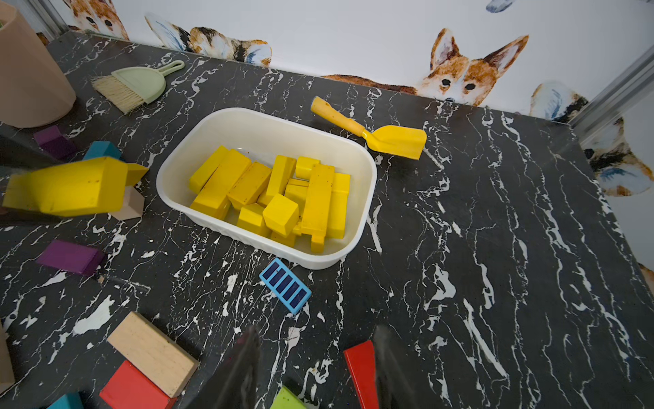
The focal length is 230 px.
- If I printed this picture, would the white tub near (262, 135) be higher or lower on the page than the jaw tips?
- Higher.
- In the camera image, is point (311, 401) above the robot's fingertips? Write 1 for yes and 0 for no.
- 0.
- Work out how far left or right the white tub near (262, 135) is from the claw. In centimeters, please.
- 9 centimeters left.
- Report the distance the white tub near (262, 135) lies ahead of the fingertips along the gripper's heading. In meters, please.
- 0.29 meters.
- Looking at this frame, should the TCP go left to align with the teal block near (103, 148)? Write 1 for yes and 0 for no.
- 1
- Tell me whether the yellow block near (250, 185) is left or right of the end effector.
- Left.
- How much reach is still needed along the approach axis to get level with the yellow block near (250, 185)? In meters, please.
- 0.21 meters.
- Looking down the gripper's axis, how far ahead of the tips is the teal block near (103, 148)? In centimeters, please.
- 27 centimeters.
